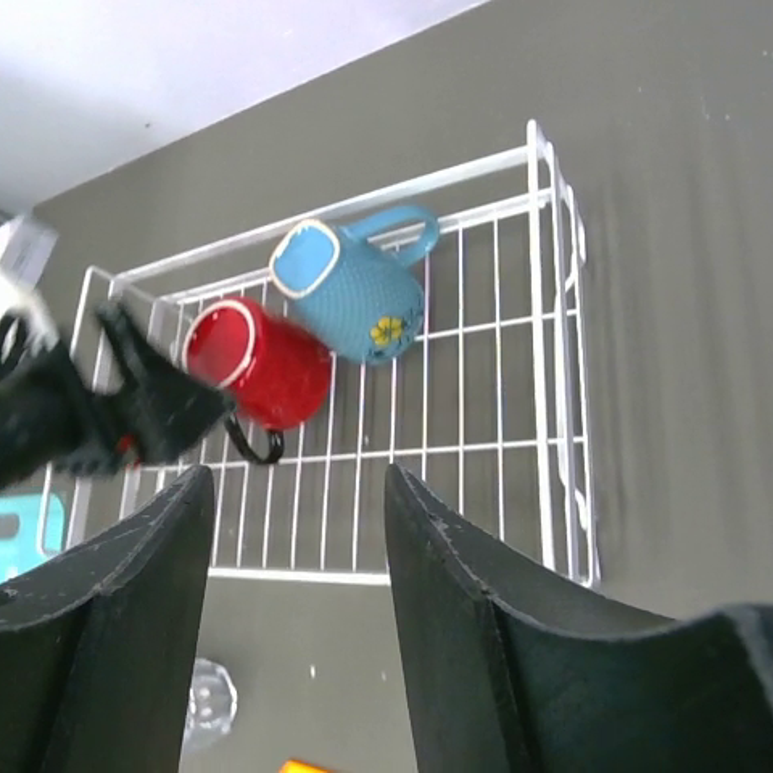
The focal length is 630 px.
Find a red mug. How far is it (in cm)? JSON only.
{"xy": [255, 355], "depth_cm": 43.9}
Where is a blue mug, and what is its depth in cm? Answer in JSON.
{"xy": [355, 293], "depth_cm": 41.6}
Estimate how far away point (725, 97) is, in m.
0.43
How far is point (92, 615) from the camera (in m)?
0.07
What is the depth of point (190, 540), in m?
0.12
